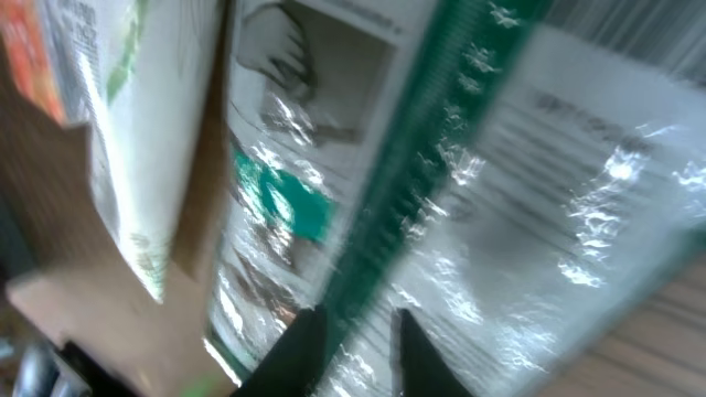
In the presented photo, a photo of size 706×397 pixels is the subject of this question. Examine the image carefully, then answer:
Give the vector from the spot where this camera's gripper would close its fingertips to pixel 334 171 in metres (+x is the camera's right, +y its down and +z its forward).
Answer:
(-0.004, -0.042, 0.009)

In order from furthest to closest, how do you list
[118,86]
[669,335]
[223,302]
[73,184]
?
1. [73,184]
2. [223,302]
3. [118,86]
4. [669,335]

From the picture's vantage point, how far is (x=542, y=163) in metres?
0.074

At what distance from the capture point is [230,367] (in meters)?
0.209

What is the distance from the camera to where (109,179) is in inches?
6.10

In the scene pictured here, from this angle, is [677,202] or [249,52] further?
[249,52]

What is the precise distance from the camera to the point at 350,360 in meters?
0.134

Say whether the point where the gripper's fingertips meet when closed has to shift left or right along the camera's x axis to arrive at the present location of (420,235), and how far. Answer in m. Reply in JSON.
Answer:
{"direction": "right", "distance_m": 0.020}

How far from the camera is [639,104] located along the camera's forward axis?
6.2 cm

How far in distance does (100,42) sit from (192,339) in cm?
20.5

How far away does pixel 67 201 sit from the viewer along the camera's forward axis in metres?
0.280

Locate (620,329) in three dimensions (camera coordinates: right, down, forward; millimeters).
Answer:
(73, 35, 95)

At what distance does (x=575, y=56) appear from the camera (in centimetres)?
6.4

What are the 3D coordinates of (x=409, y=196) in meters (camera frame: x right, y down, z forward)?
(0.016, 0.000, 0.096)

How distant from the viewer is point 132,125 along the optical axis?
124 millimetres

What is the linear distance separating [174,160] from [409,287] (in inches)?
4.04

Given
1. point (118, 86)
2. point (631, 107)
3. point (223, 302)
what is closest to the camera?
point (631, 107)

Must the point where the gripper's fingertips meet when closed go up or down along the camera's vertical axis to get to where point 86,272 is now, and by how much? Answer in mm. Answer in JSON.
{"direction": "down", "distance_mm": 34}

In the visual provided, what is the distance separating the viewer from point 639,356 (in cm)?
9.5

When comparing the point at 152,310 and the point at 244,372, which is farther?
the point at 152,310

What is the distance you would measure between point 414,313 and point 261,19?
96 mm

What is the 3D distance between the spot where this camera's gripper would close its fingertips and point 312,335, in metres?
0.015

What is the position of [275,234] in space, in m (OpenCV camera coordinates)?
(-0.027, 0.013, 0.128)

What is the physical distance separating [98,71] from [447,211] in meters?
0.119

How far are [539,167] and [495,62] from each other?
0.023m

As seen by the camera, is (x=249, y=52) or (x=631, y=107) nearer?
(x=631, y=107)

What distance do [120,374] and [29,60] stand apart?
35.4 cm
